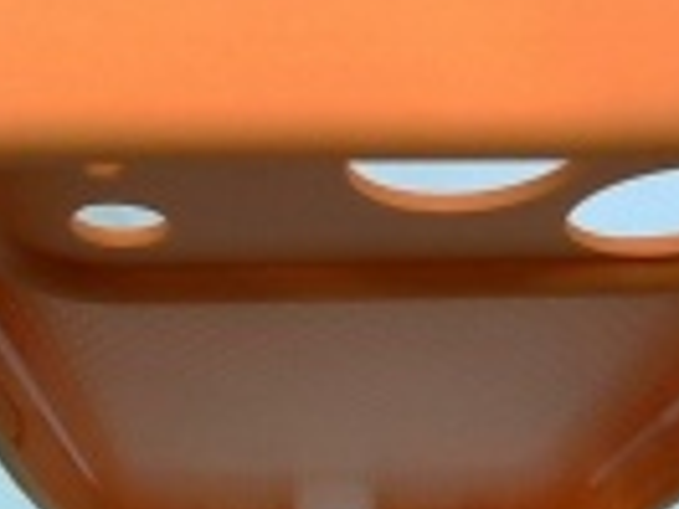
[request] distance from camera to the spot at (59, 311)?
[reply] 7.9 cm
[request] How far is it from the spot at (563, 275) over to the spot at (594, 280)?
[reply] 0.2 cm
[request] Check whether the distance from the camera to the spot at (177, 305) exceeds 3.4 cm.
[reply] Yes
